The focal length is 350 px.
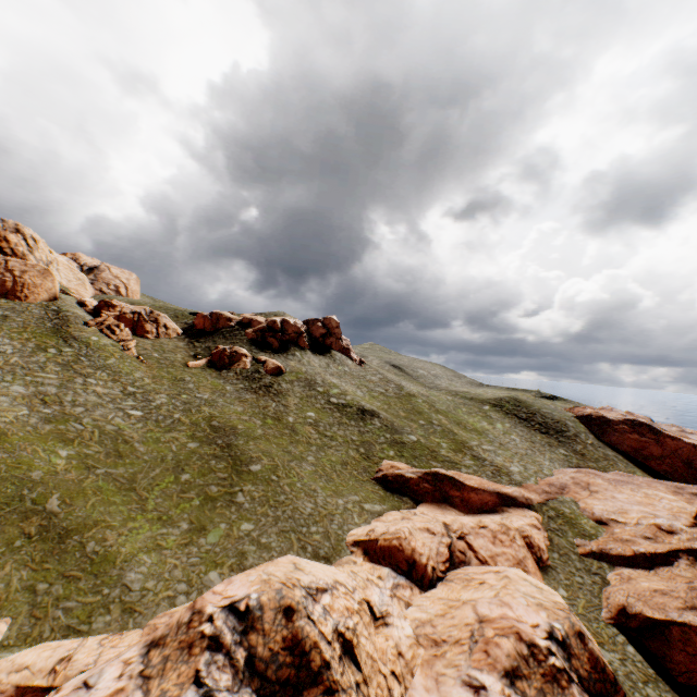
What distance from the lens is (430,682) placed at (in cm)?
1830

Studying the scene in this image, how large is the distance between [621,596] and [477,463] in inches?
759

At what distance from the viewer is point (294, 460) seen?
37.0m

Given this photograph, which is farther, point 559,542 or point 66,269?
point 66,269

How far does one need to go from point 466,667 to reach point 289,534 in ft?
47.3

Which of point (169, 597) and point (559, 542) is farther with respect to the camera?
point (559, 542)

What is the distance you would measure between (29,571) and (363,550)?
21025mm

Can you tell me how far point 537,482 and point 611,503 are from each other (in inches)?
315

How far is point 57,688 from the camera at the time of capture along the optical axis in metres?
15.5

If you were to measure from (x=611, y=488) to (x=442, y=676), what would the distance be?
131 ft

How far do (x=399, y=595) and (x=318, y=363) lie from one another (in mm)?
43459

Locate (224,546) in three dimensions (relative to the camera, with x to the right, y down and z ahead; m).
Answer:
(-8.99, 14.37, 25.34)

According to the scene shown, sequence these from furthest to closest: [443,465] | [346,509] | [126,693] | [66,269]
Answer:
1. [66,269]
2. [443,465]
3. [346,509]
4. [126,693]

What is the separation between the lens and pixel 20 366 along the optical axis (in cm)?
3603

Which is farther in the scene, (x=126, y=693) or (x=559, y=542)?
(x=559, y=542)

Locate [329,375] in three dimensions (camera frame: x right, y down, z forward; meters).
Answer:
(-3.36, 4.71, 61.53)

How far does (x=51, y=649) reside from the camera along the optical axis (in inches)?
670

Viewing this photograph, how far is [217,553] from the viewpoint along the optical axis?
2462cm

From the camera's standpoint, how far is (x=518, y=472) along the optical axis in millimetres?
46281

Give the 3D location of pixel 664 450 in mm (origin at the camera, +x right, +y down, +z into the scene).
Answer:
(54469, 17531, 60000)

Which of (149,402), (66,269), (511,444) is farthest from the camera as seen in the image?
(66,269)

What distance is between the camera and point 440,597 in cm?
2408

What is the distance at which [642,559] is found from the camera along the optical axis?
32438 millimetres
